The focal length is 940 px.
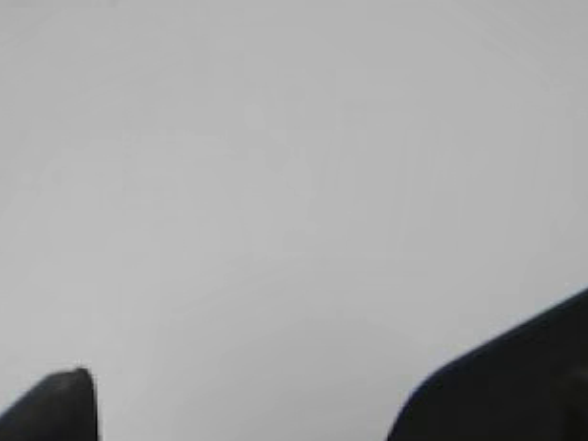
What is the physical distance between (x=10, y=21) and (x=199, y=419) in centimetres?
18.1

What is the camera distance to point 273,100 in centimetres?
36.9

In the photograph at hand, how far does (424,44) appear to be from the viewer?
38.0cm

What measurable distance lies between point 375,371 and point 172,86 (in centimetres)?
13.7

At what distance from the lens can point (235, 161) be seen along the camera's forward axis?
35.9 cm

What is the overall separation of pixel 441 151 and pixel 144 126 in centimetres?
11.6

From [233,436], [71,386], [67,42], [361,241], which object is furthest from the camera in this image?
[67,42]

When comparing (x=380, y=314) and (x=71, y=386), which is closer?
(x=71, y=386)

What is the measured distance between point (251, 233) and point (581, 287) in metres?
0.122

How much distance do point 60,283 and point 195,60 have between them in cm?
10.5

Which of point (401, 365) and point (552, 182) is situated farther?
point (552, 182)

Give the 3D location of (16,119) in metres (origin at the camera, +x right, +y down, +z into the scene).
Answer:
(-0.108, -0.039, 0.364)

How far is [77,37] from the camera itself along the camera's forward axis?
0.380 meters

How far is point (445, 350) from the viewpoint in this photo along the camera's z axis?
0.331 m

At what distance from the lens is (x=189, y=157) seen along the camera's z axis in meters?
0.359

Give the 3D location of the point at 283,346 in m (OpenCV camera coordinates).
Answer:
(-0.004, 0.044, 0.331)

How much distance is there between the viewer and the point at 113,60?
1.233 ft

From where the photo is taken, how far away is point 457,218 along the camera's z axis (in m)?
0.350

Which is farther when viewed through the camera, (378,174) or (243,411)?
(378,174)

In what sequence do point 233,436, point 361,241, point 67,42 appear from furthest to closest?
point 67,42
point 361,241
point 233,436

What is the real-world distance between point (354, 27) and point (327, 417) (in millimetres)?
159

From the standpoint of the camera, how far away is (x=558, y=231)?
1.145 feet

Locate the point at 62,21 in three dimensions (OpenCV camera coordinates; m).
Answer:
(-0.095, -0.081, 0.383)
